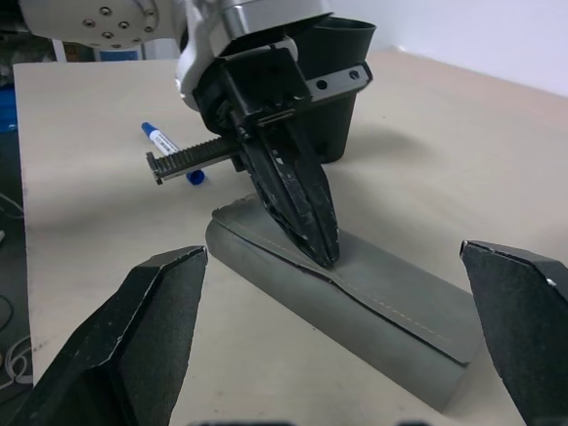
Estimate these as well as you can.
Input: What's the camera's distance to the spot at pixel (426,135)? No need to be exact.
Output: 0.43 meters
Input: distance the spot at pixel (502,272) and the spot at pixel (205,68)
No need to be exact.
Output: 0.15 meters
Input: how far away is the spot at pixel (481,206) from the spot at pixel (313,264)
No need to be exact.
Output: 0.19 meters
